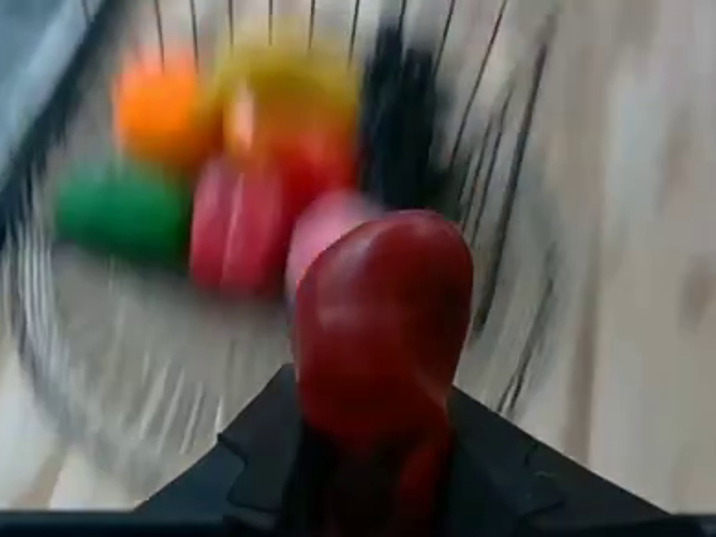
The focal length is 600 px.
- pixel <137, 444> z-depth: 13.7in
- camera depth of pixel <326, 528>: 3.2in
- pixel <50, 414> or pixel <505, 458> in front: Pixel <505, 458>
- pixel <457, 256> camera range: 3.2in
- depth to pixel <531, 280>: 15.9in
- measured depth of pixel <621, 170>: 17.5in
